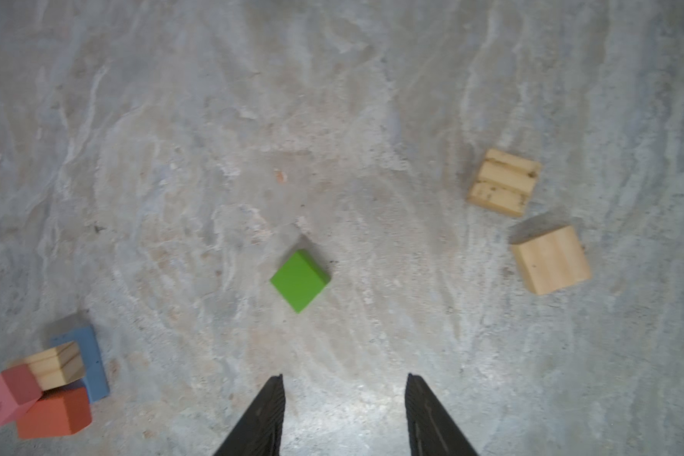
Of the orange-red block at pixel (x=58, y=415) and the plain tan block at pixel (x=552, y=260), the object with the larger distance to the gripper's fingertips is the orange-red block.
For the plain tan block at pixel (x=552, y=260) to get to the blue block at pixel (x=81, y=335), it must be dragged across the image to the left.
the blue block at pixel (x=81, y=335) is the destination; in depth from the camera, the plain tan block at pixel (x=552, y=260) goes farther
the on-screen vertical direction for getting the blue block at pixel (x=81, y=335) to the plain tan block at pixel (x=552, y=260) is up
